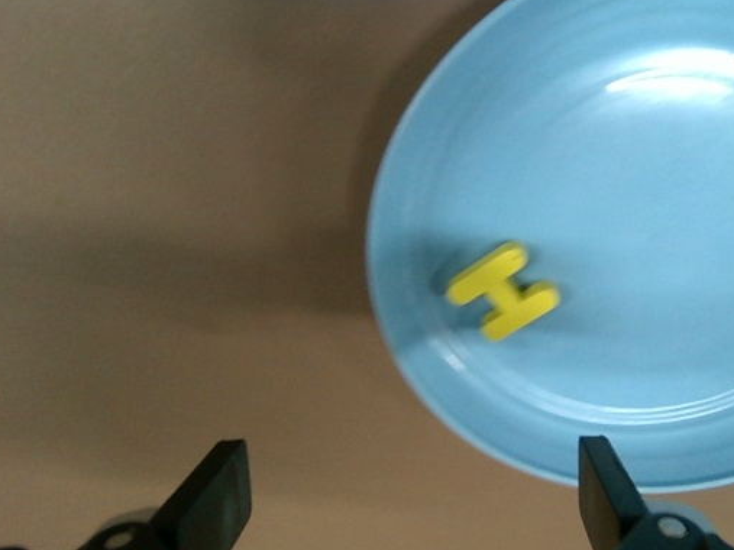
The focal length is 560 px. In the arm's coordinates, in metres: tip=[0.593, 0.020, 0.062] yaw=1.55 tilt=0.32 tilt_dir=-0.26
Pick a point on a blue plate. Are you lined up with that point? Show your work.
Blue plate: pixel (678, 116)
Spot straight below the gripper: (430, 352)
Offset right in the picture ≈ 0.080 m
Offset up in the picture ≈ 0.085 m
Picture right, in the arm's axes = (cos(yaw), sin(yaw)) = (cos(1.55), sin(1.55)) = (0.021, 1.000)
Picture up, in the arm's axes = (-sin(yaw), cos(yaw)) = (-1.000, 0.021)
Move = offset right * picture right + offset up * picture up = 0.080 * (0.021, 1.000) + 0.085 * (-1.000, 0.021) = (-0.083, 0.082) m
Goal = tip + move = (0.593, 0.020) + (-0.083, 0.082) = (0.510, 0.102) m
Length of the move = sqrt((-0.083)^2 + 0.082^2) = 0.117 m
Lined up (within 0.02 m)? 0.117 >= 0.02, so no
